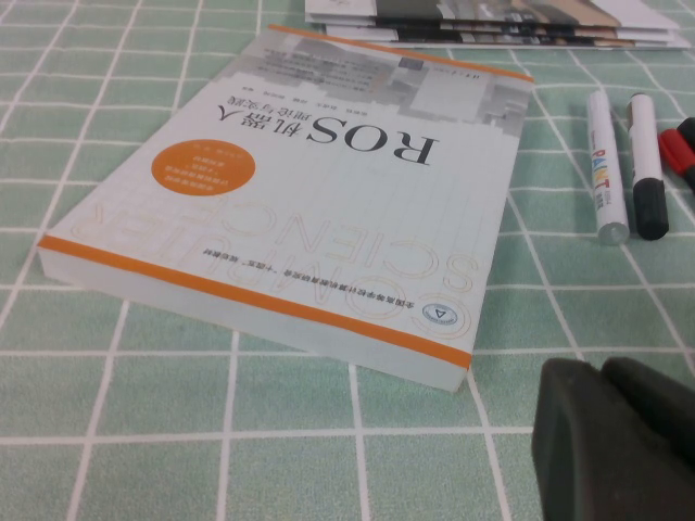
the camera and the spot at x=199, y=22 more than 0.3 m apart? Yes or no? yes
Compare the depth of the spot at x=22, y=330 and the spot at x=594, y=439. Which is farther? the spot at x=22, y=330
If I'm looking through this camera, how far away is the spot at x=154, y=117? 0.399 m
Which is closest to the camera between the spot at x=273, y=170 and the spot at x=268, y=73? the spot at x=273, y=170
